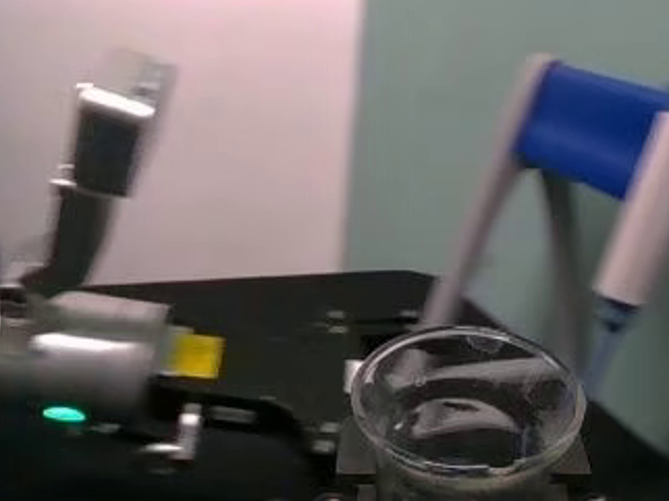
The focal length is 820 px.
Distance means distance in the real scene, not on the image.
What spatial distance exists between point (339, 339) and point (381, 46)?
26.62 inches

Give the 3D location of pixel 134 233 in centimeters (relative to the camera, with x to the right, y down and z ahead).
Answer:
(-25.6, -2.4, 109.3)

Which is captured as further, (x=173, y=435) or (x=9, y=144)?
(x=9, y=144)

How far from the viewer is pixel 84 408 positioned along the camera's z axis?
0.375 metres

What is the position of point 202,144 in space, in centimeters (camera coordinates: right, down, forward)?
(-16.7, -13.8, 106.8)

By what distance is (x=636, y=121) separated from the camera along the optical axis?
1.490ft

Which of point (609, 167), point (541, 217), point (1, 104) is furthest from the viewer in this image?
point (1, 104)

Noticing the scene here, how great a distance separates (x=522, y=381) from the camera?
16.3 centimetres

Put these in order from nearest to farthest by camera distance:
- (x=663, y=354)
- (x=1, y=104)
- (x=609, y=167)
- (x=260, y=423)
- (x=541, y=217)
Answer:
(x=260, y=423) → (x=609, y=167) → (x=663, y=354) → (x=541, y=217) → (x=1, y=104)

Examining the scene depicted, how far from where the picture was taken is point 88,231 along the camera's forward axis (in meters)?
0.321

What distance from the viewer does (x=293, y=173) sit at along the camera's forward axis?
111.3 centimetres

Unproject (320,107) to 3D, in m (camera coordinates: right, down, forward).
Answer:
(-0.016, -0.192, 1.086)

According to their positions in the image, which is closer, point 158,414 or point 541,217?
point 158,414

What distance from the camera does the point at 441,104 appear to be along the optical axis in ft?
2.869

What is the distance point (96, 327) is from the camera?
14.68 inches

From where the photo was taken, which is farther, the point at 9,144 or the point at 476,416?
the point at 9,144

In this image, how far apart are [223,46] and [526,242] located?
0.492 m

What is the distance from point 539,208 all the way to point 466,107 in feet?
0.528

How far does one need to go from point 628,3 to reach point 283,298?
16.14 inches

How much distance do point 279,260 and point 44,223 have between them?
0.998ft

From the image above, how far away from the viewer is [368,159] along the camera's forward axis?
42.14 inches

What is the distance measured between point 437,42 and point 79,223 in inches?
24.97

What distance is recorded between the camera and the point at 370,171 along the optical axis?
3.495ft
